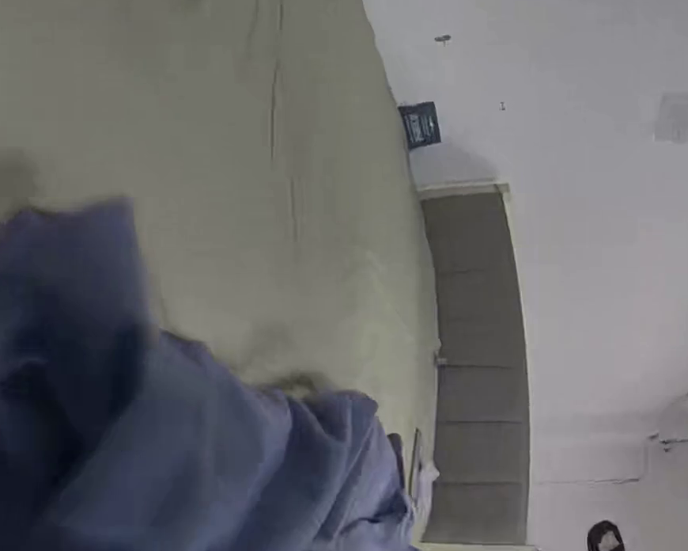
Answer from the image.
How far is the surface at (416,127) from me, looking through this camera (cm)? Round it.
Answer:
About 142 centimeters from the camera.
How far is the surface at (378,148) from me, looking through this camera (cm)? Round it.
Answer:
About 75 centimeters from the camera.
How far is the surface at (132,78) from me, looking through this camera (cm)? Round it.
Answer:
About 15 centimeters from the camera.
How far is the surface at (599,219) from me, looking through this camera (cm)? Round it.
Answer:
About 174 centimeters from the camera.
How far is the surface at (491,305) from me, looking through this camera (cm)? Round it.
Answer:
About 133 centimeters from the camera.
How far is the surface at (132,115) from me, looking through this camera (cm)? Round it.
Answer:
About 15 centimeters from the camera.
